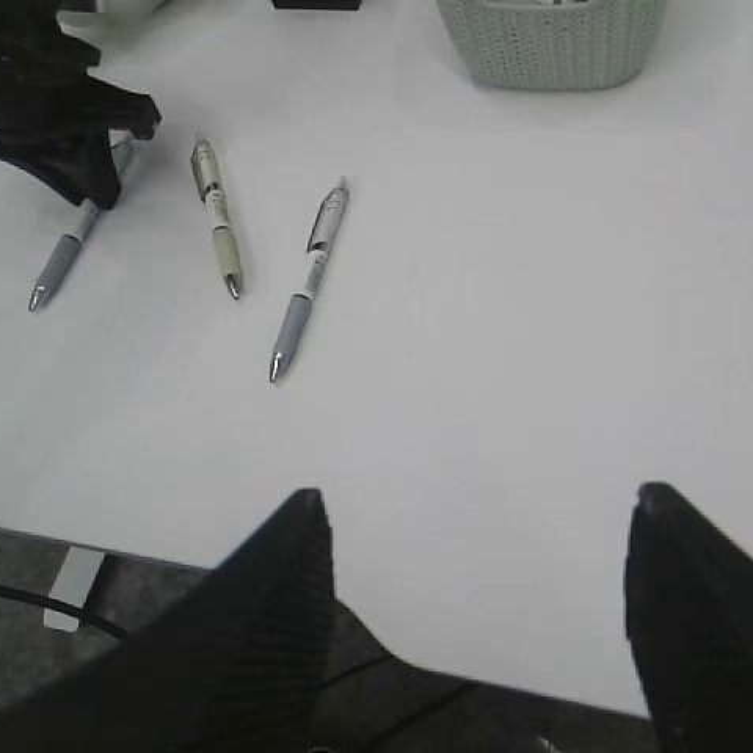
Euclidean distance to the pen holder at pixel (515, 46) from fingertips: 0.422 metres
